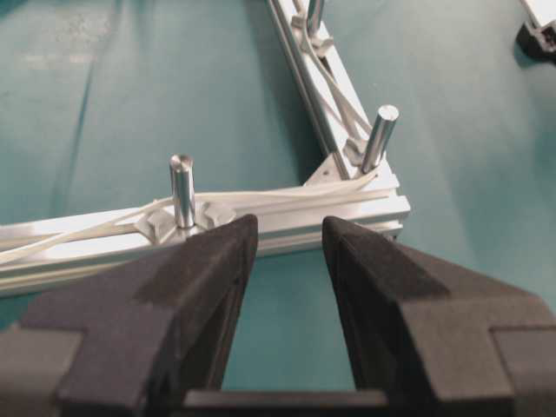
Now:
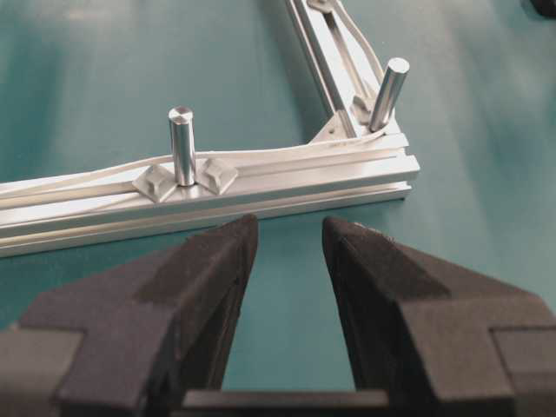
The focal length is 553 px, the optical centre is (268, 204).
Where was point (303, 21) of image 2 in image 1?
[298, 64]
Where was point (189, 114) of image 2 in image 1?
[190, 162]
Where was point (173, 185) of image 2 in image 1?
[173, 227]
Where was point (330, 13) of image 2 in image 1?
[324, 58]
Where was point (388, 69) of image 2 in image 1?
[378, 117]
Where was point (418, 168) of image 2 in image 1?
[409, 208]
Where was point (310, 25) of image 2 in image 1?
[304, 67]
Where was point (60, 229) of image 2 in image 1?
[61, 270]
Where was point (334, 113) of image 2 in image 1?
[328, 155]
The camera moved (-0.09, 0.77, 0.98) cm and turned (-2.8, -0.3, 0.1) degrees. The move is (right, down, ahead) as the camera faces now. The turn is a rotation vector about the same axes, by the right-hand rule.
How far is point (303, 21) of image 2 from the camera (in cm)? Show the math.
Same point in image 1: (298, 64)
Lens distortion: small
With the camera's turn undone = (298, 64) rotated by (2.8, 0.3, -0.1) degrees = (301, 35)
Disparity in y = 35 - 21 = 14 px
Pixels from centre = 35 - 204 = -169 px
Depth = (focal length * move down - pixels from centre * move ahead) / disparity = (553 * 0.77 - (-169) * 0.98) / 14 = (425.81 - (-165.62)) / 14 = 591.43 / 14 = 42.2 cm
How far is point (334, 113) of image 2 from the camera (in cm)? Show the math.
Same point in image 1: (328, 155)
Lens distortion: small
With the camera's turn undone = (328, 155) rotated by (2.8, 0.3, -0.1) degrees = (331, 127)
Disparity in y = 127 - 113 = 14 px
Pixels from centre = 127 - 204 = -77 px
Depth = (focal length * move down - pixels from centre * move ahead) / disparity = (553 * 0.77 - (-77) * 0.98) / 14 = (425.81 - (-75.46)) / 14 = 501.27 / 14 = 35.8 cm
